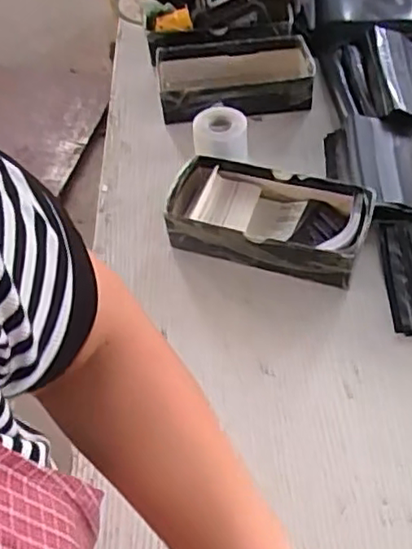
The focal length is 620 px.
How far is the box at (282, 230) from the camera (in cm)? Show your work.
Endpoints: (168, 194), (364, 240)
Real size ~ 23.0 cm
Apparent size = sqrt((364 - 168)**2 + (240 - 194)**2) = 201 px
Distance from the camera = focal length * real size / apparent size = 620 * 23.0 / 201 = 70.9 cm
